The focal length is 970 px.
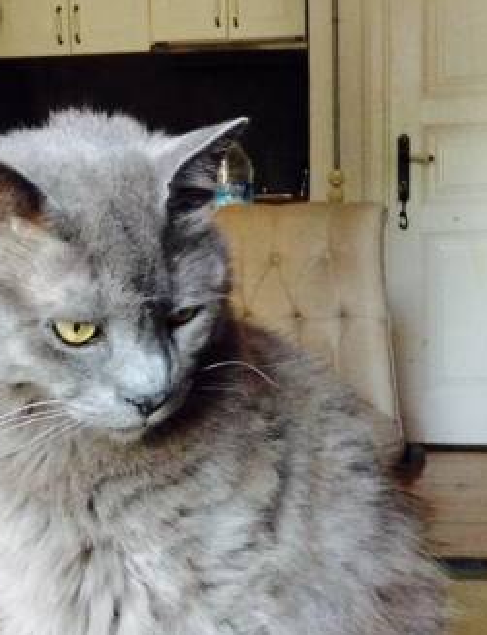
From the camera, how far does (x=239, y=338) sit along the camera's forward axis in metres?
0.91

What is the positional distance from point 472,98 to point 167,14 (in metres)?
1.27

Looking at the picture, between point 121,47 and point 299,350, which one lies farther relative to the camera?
point 121,47

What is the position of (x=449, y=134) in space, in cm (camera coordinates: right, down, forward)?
(76, -67, 366)

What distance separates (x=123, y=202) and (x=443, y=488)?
258 centimetres

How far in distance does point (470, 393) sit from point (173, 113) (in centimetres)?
180

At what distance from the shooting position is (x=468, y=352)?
3.72 metres

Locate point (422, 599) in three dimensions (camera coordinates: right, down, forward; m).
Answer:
(0.18, 0.28, 0.97)

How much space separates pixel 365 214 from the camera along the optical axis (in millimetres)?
2373

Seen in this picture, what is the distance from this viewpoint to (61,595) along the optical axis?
82 cm

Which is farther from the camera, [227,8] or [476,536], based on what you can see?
[227,8]

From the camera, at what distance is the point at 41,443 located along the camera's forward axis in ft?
2.69

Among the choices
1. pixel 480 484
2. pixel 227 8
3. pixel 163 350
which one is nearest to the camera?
pixel 163 350

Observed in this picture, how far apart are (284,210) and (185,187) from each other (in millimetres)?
1596

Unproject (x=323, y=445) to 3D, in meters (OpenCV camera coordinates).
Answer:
(0.08, 0.12, 0.92)

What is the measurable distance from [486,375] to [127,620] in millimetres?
3084

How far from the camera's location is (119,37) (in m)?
4.02

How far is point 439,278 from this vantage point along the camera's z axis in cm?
371

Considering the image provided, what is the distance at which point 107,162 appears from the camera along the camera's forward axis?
79cm

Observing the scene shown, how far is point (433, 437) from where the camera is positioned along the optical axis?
3729mm

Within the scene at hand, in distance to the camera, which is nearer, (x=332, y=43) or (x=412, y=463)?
(x=412, y=463)

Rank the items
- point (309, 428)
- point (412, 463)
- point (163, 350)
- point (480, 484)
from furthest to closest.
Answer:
point (480, 484), point (412, 463), point (309, 428), point (163, 350)

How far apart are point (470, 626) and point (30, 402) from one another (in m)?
0.61
